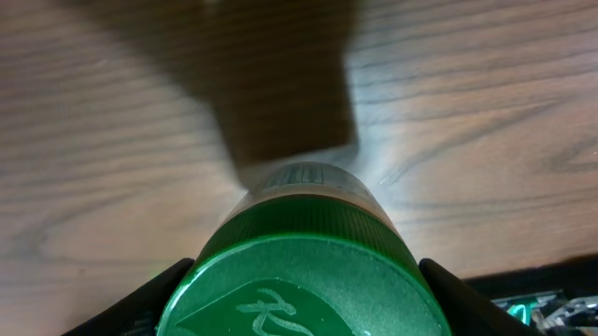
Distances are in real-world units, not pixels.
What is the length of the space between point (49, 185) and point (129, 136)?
53mm

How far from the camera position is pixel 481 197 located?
179 millimetres

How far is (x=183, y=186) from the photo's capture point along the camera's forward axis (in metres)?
0.148

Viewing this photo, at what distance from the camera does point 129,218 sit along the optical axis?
6.41 inches

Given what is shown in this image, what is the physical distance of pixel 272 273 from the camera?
2.77 inches

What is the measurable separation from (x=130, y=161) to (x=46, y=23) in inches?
2.30

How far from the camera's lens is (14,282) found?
0.663ft

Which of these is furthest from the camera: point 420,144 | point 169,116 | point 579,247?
point 579,247

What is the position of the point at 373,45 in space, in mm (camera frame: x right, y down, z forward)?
(25, -43, 104)

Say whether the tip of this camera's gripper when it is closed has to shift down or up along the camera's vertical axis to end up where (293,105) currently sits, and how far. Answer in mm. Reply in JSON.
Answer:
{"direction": "up", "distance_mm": 58}

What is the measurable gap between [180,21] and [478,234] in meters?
0.224

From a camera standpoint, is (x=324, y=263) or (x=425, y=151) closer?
(x=324, y=263)

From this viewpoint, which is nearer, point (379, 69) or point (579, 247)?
point (379, 69)

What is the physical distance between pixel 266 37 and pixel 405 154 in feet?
0.279

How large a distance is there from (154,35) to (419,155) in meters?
0.121

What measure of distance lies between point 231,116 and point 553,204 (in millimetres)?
208

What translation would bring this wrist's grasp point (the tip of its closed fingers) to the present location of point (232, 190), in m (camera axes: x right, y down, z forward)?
(-0.034, -0.023, 0.059)

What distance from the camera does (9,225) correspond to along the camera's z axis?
157 mm

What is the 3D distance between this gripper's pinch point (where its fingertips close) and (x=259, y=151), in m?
0.061

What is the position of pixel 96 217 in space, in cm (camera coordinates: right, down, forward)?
(-10.9, 2.6, 16.0)

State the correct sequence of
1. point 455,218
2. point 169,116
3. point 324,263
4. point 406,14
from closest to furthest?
point 324,263
point 406,14
point 169,116
point 455,218

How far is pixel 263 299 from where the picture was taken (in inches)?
2.87

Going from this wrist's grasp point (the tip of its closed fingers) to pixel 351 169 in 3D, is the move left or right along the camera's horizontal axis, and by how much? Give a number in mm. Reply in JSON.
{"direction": "right", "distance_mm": 26}

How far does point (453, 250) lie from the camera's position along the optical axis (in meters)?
0.230

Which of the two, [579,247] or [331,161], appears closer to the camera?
[331,161]

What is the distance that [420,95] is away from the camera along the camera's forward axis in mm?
121

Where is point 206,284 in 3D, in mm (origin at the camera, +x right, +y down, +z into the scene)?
(-22, 27, 70)
